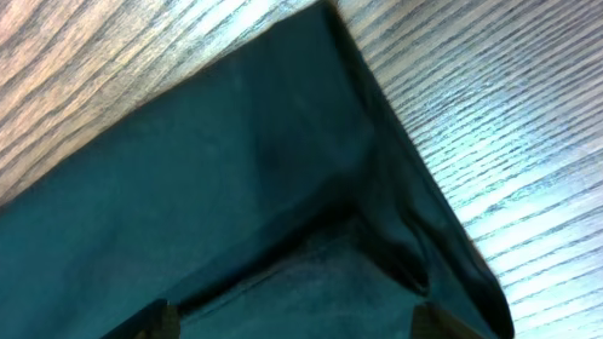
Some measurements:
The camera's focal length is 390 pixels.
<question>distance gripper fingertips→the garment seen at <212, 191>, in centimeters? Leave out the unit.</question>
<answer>8.4</answer>
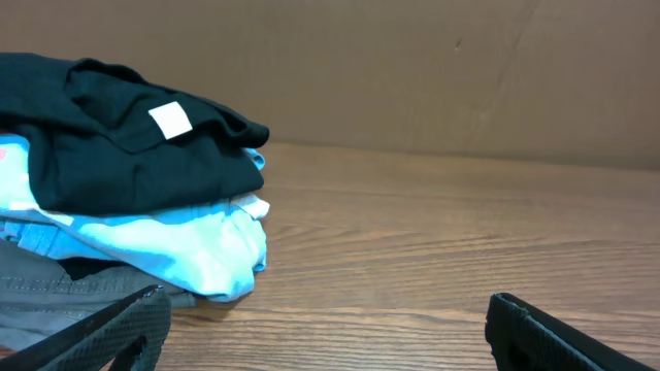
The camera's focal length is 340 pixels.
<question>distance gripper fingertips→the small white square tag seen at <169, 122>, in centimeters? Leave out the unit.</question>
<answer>27.0</answer>
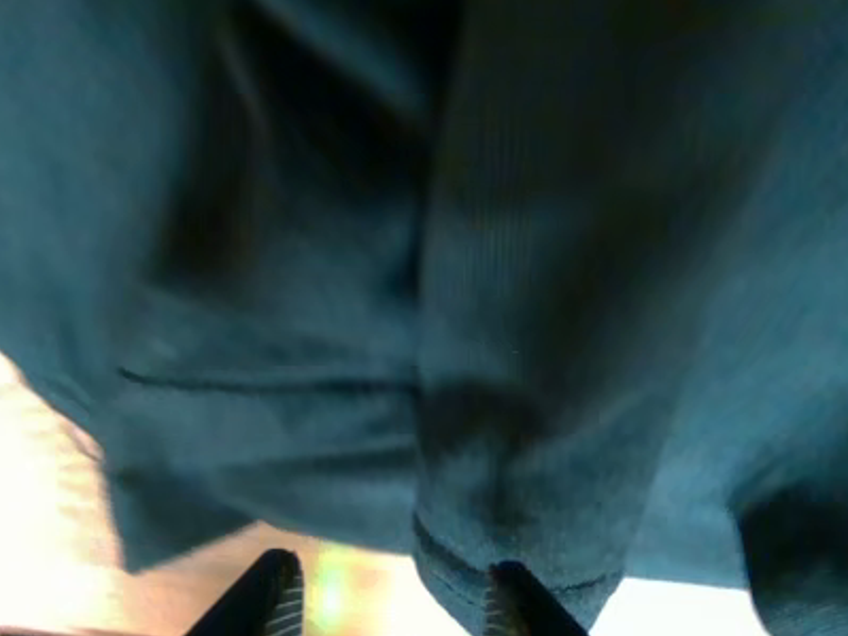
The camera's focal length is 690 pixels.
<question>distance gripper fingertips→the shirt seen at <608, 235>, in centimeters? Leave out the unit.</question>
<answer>5.9</answer>
